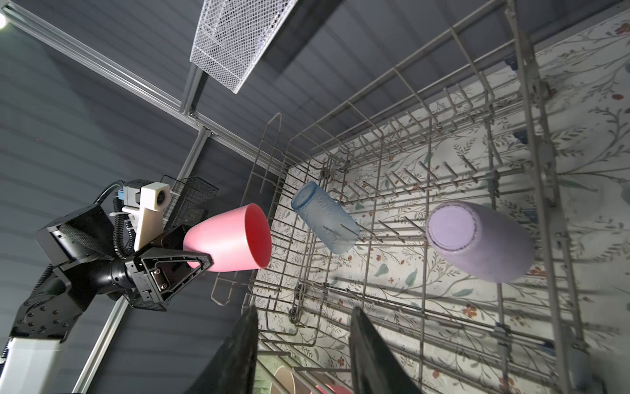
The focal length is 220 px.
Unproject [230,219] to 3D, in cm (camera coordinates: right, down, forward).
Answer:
(-9.5, 3.1, 28.1)

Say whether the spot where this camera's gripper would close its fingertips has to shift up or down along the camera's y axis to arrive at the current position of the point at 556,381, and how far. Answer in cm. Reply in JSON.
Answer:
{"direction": "down", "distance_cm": 11.6}

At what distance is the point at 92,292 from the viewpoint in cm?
31.6

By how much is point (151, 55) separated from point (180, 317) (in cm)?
78.5

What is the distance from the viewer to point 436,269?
13.86 inches

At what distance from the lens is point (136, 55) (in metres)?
0.663

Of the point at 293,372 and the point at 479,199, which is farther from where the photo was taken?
the point at 479,199

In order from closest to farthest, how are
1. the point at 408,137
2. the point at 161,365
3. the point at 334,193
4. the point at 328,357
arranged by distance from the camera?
1. the point at 328,357
2. the point at 408,137
3. the point at 334,193
4. the point at 161,365

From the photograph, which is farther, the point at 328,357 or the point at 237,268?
the point at 328,357

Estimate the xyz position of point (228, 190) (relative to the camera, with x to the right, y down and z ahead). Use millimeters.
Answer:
(-312, -11, 901)

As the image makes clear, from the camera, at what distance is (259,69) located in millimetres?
595

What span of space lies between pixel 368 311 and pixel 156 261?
1.189 feet

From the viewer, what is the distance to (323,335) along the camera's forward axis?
0.482m

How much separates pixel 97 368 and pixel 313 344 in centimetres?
64.6

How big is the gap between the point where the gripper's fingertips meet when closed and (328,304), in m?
0.452

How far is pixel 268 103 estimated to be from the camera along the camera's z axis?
0.699m

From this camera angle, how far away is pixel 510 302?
0.272 m

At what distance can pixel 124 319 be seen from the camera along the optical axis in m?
0.678

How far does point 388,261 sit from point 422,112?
0.323 m

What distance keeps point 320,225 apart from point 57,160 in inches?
30.56

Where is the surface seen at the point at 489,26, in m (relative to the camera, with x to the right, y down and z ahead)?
(0.318, -0.268, 0.379)

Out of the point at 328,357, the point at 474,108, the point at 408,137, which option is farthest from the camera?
the point at 408,137

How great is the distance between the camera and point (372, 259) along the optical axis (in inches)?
17.97

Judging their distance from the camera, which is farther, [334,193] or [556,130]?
[334,193]

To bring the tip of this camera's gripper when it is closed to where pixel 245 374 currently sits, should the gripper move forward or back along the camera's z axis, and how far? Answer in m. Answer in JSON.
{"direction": "back", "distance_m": 0.031}

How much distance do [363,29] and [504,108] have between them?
285 millimetres

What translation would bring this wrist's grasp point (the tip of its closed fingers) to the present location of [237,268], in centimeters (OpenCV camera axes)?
(-8.8, 3.9, 18.7)
